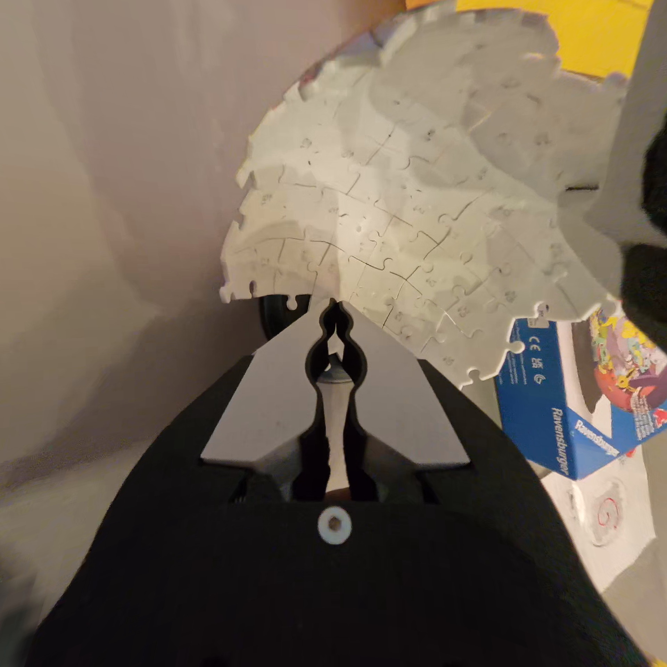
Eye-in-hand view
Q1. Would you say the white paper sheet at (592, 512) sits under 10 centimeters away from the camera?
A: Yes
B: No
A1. B

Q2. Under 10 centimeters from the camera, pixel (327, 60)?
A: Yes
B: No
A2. A

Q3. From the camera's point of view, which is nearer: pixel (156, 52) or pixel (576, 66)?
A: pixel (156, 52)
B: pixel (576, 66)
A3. A

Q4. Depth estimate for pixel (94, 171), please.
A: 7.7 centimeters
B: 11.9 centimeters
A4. B

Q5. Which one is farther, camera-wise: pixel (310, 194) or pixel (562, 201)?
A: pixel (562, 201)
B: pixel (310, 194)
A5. B

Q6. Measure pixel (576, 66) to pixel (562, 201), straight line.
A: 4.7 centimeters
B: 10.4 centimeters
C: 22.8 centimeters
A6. C

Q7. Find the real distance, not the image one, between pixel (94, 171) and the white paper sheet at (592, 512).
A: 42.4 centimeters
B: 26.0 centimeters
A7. A

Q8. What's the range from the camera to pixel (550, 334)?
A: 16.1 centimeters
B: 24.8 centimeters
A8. A

